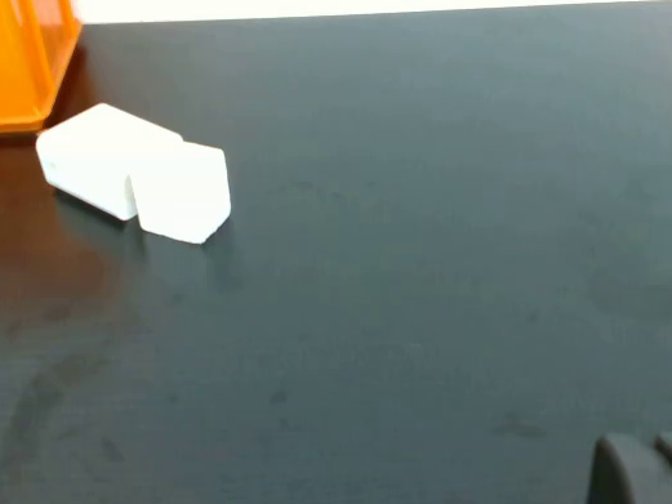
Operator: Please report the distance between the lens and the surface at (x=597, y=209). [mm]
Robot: Looks like 367 millimeters.
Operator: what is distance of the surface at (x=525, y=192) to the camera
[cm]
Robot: Close to 37.8 centimeters.
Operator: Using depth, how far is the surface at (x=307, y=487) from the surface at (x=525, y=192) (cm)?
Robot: 19.4 centimeters or so.
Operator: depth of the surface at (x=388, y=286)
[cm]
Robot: Around 32.5 centimeters.
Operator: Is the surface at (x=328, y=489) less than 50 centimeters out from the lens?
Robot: Yes
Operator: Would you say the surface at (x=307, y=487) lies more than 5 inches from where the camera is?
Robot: Yes
